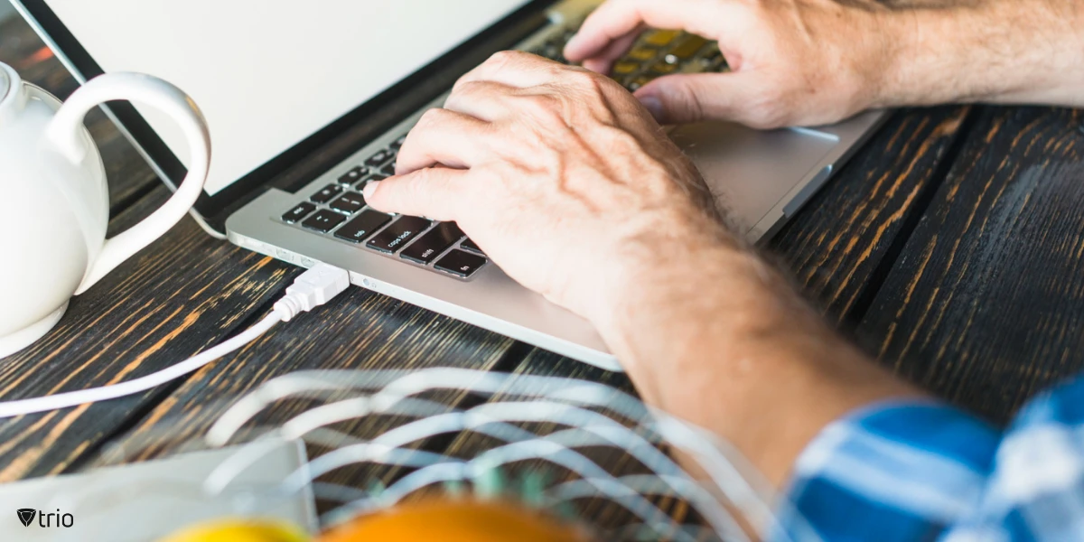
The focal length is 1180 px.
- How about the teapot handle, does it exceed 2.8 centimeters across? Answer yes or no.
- yes
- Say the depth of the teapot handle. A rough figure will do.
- approximately 54 centimeters
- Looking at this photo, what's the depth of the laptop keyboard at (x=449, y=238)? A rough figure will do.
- approximately 62 centimeters
